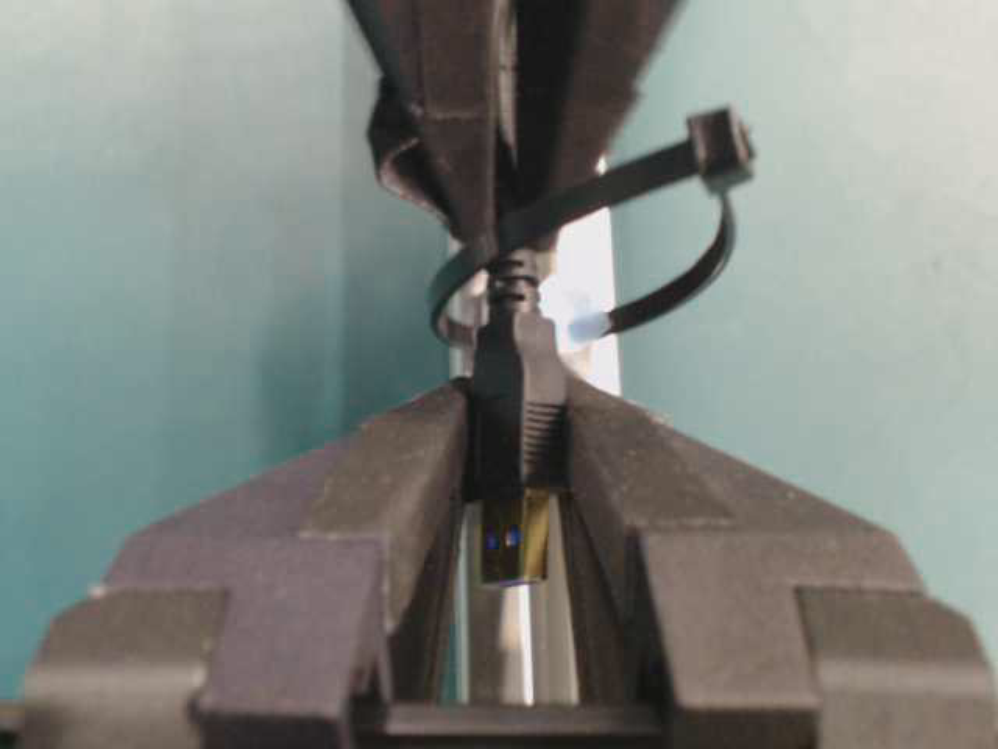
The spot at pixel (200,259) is 0.0 cm above the work surface.
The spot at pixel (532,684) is 2.4 cm above the work surface.
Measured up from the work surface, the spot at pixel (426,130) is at 7.8 cm.
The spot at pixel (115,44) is 0.0 cm above the work surface.
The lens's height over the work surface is 19.9 cm.
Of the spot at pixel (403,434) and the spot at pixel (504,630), the spot at pixel (403,434) is higher.
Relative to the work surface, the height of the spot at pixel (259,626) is 13.6 cm.
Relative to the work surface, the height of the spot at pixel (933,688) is 14.3 cm.
